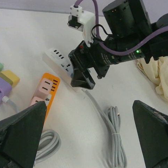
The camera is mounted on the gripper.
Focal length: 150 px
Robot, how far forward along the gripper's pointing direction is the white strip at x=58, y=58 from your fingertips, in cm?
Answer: 27.7
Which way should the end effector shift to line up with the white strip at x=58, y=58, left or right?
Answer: left
